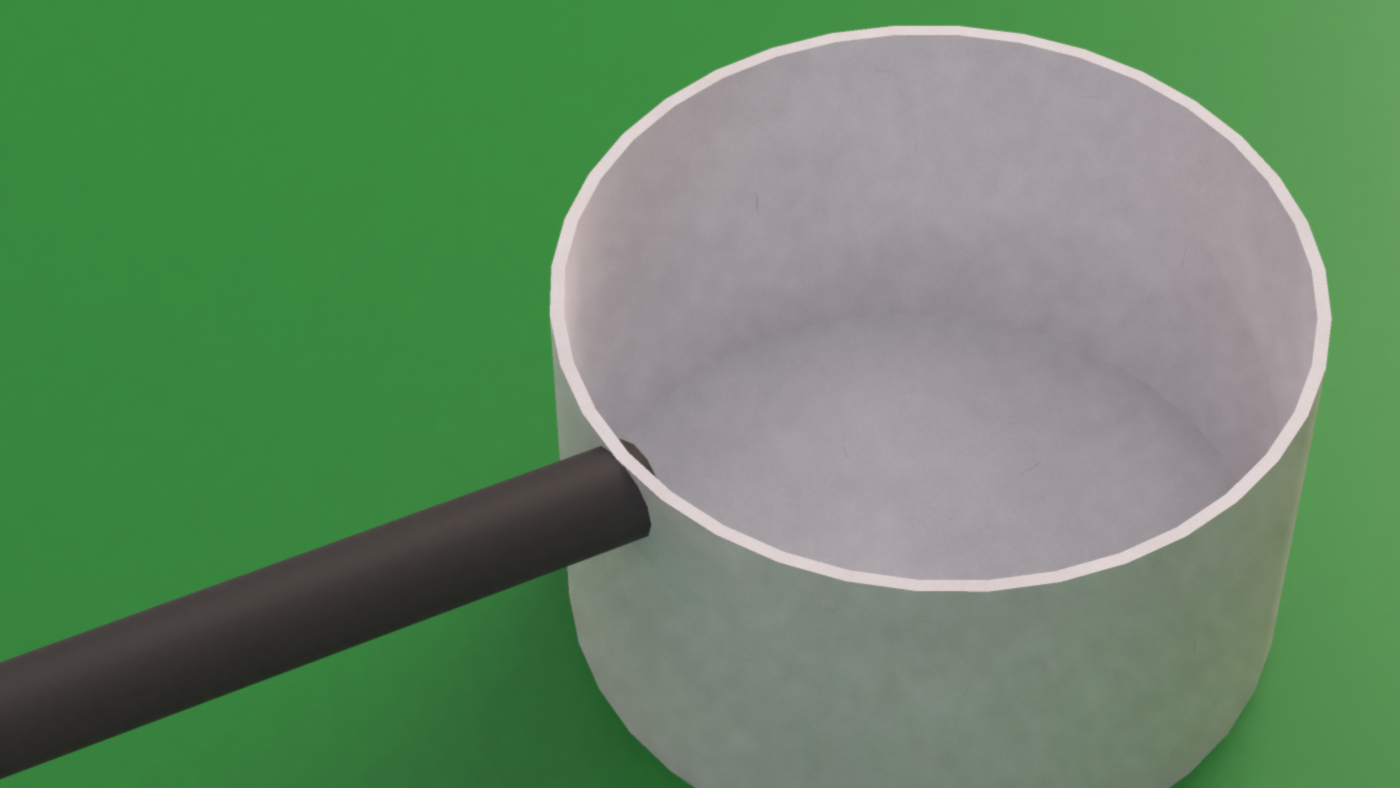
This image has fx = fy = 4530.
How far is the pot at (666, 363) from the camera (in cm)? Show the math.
True size ≈ 15.0 cm
Edge pixels: (666, 99), (666, 766)
Size in pixels = 766 − 99 = 667 px
Depth = focal length × true size / size in pixels = 4530 × 15.0 / 667 = 101.9 cm
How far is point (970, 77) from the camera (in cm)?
104.9
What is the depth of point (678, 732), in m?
1.003
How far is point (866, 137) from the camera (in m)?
1.062
